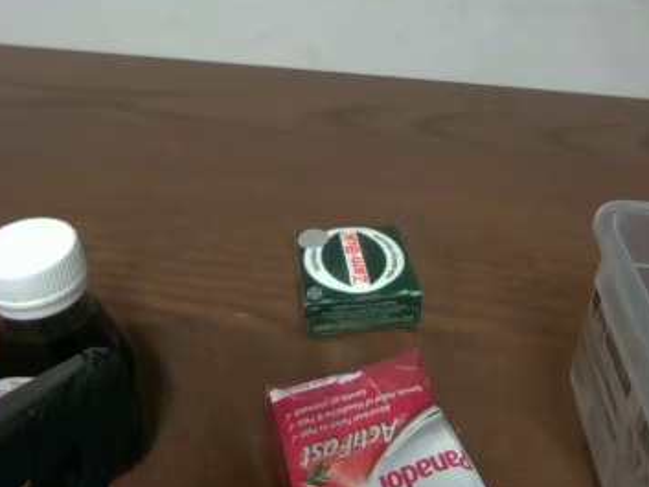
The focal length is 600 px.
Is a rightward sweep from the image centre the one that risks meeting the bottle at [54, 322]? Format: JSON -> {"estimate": "no"}
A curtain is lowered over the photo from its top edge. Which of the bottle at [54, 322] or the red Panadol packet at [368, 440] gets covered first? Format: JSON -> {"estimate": "the bottle"}
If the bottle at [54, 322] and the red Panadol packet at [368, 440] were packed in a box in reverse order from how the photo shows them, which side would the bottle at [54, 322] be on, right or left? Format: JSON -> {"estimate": "right"}
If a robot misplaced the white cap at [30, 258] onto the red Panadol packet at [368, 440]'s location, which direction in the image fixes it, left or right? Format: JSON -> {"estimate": "left"}
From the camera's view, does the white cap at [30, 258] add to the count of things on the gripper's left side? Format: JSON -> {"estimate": "yes"}
